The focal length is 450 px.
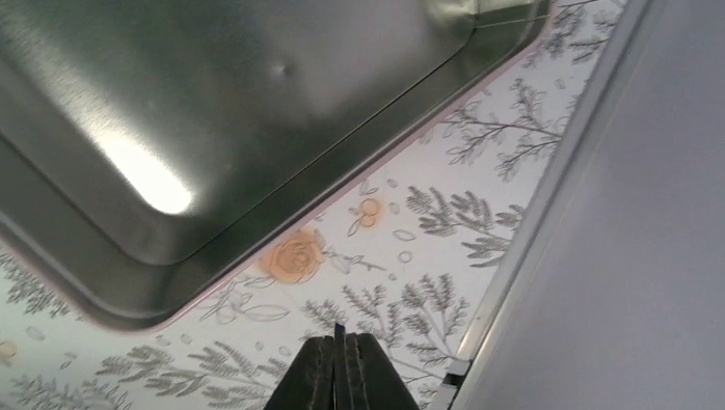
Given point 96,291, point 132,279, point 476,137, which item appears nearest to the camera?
point 96,291

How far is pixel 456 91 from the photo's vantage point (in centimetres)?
16.7

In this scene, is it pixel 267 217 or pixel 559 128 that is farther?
pixel 559 128

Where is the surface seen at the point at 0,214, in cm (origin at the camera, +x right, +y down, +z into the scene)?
(-11.6, 0.3, 13.5)

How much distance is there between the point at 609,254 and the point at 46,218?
236mm

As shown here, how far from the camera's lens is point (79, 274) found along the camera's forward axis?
0.15 meters

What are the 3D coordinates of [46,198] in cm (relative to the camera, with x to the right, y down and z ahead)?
(-11.8, -0.2, 15.8)

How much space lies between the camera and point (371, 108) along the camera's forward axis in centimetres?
19.3

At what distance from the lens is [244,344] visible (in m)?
0.21

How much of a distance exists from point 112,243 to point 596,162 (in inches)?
9.00

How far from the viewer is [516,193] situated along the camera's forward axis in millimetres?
223

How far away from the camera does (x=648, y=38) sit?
217 millimetres

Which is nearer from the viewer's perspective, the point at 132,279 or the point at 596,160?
the point at 132,279

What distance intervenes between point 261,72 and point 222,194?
0.05m

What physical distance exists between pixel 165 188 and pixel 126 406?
111 mm

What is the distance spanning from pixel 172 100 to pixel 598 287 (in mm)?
206

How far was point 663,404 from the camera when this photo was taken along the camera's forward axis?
0.18 m

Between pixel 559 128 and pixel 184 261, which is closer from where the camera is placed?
pixel 184 261

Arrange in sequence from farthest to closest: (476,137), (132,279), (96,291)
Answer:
(476,137) > (132,279) > (96,291)

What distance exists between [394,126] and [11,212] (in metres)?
0.14

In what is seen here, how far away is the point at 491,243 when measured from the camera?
22.8 centimetres

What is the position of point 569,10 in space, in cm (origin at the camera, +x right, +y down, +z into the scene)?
(9.2, -8.7, 20.3)

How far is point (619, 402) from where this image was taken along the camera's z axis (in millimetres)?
195
